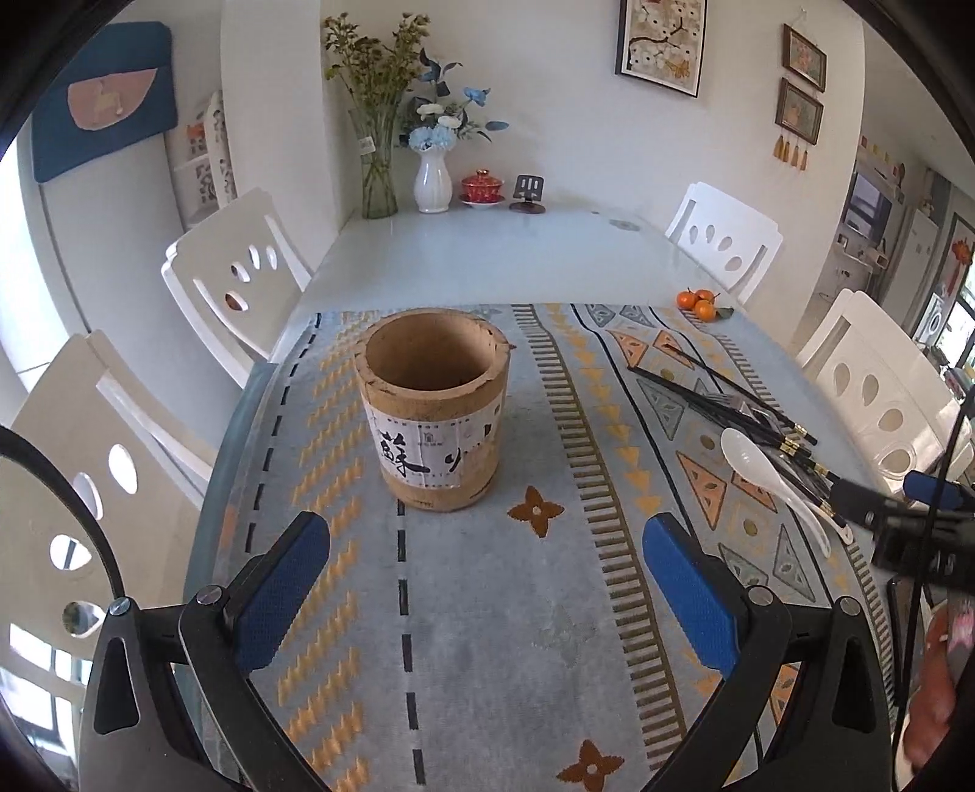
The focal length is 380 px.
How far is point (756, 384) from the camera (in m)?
0.391
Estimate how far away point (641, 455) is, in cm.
31.7
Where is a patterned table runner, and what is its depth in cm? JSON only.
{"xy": [488, 640], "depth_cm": 20.9}
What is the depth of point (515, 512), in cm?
27.8
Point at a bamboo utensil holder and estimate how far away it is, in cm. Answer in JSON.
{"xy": [434, 407], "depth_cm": 19.8}
